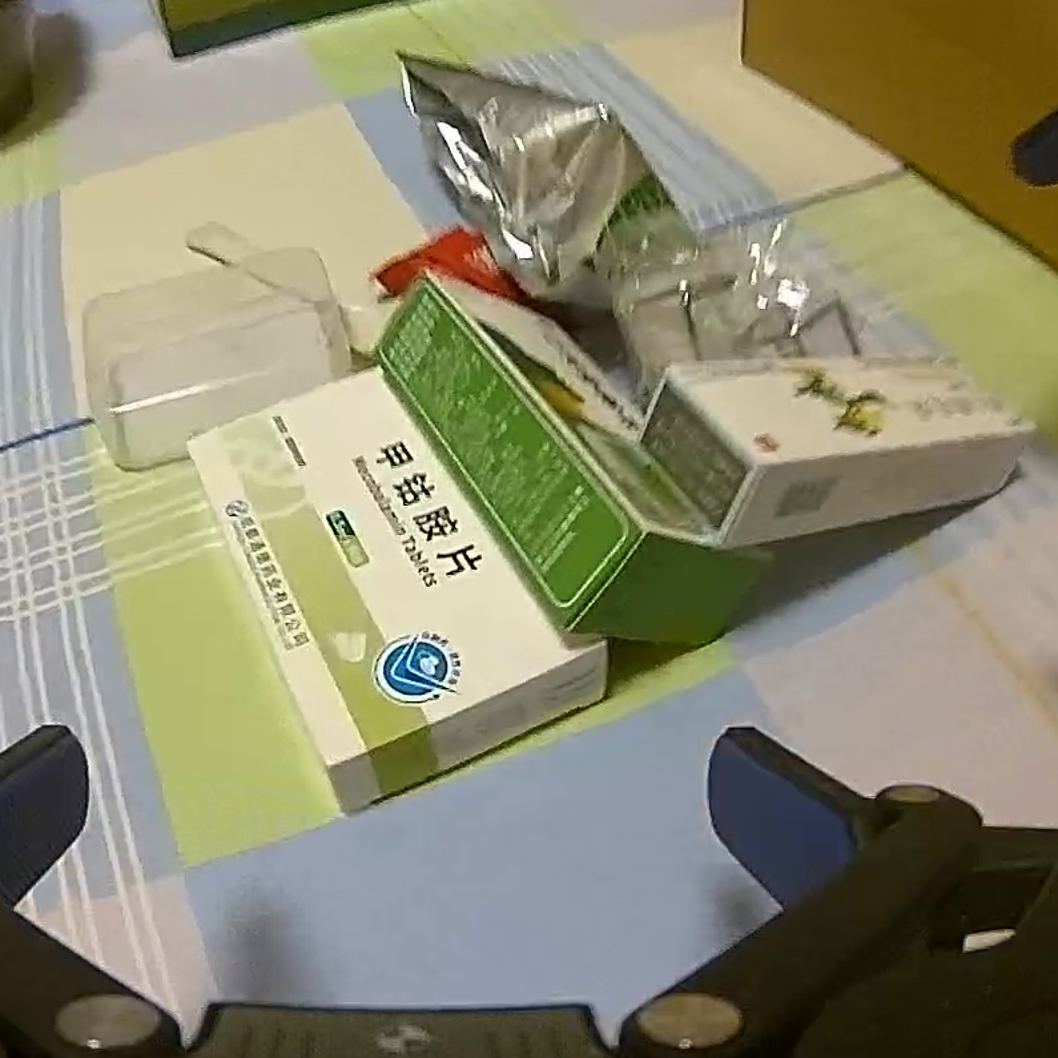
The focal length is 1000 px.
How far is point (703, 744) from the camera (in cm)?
23.1
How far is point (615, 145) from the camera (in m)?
0.332
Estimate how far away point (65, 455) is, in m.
0.323
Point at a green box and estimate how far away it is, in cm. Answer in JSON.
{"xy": [526, 422], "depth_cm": 23.7}
